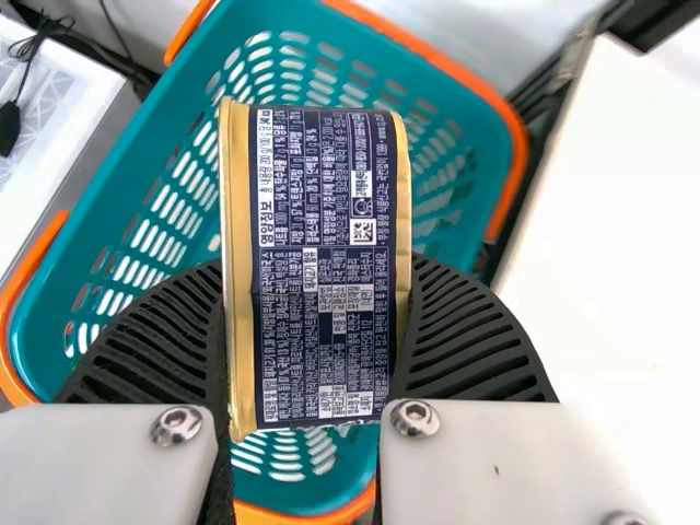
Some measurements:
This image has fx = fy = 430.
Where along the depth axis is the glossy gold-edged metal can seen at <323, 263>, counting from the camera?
10.9 centimeters.
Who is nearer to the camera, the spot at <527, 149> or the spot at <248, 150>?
The spot at <248, 150>.
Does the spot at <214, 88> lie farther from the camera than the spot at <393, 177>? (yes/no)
Yes.
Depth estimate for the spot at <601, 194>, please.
31.9 centimeters.
